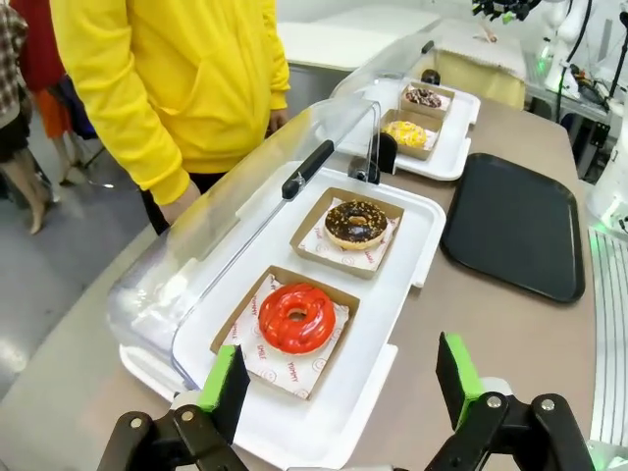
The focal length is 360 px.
depth check: pixel x=554, y=254 vs pixel x=178, y=444, which is farther
Reply in plain English.

In this photo, of pixel x=554, y=254 and pixel x=178, y=444, the more distant one is pixel x=554, y=254.

Need depth of pixel x=415, y=287 from the camera. Reply in plain English.

The camera depth at pixel x=415, y=287 is 48.4cm.

I want to know how far pixel x=504, y=188 is from the camera. Reply in plain English.

In this image, the depth of pixel x=504, y=188 is roughly 64.0cm.

Which one is closer to the lens, pixel x=395, y=362 or pixel x=564, y=94, in this image? Reply in plain English.

Of pixel x=395, y=362 and pixel x=564, y=94, the one in front from the camera's view is pixel x=395, y=362.

Estimate depth: pixel x=294, y=46. Reply in plain English.

Measured from the camera, pixel x=294, y=46 is 126.4cm away.

